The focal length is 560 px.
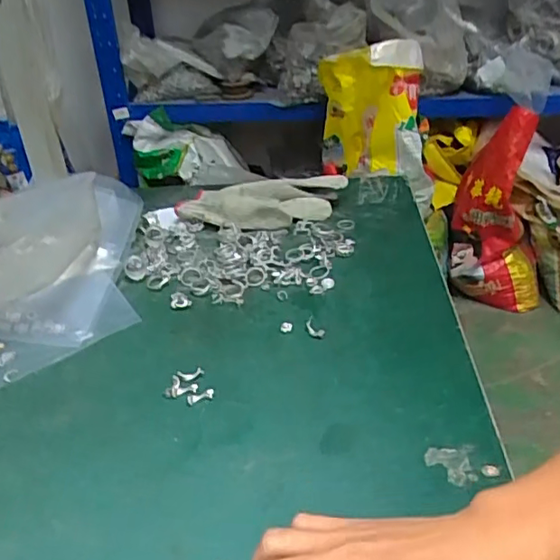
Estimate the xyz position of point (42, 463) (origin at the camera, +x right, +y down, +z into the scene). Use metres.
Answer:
(-0.164, 0.127, 0.392)

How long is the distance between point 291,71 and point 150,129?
45.9 cm

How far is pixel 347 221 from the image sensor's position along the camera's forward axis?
26.08 inches

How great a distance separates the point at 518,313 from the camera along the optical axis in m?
1.711

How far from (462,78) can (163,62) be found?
2.974 ft

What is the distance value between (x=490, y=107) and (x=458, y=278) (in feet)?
1.843

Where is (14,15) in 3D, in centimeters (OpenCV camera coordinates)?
(-26.9, -26.8, 57.2)

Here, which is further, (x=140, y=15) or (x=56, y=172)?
(x=140, y=15)

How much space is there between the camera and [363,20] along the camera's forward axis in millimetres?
1574

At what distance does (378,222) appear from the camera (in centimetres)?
65.8

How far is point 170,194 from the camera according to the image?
0.761m

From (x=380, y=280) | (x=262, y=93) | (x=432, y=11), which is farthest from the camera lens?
(x=262, y=93)

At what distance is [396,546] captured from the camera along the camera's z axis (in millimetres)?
262

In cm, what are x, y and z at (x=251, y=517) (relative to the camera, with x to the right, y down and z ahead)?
(-1.7, 14.5, 34.6)

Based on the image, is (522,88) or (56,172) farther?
(522,88)

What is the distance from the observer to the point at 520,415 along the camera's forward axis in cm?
146.7

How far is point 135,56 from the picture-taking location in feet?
5.184

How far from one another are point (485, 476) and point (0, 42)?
0.602 metres

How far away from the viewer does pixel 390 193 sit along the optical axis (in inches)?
28.37

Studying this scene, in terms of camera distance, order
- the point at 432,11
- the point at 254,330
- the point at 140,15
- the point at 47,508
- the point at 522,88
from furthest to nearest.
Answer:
the point at 140,15, the point at 522,88, the point at 432,11, the point at 254,330, the point at 47,508

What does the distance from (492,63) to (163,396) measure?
1.673m

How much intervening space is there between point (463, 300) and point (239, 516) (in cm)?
153.4

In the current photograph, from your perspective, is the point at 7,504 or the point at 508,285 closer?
the point at 7,504
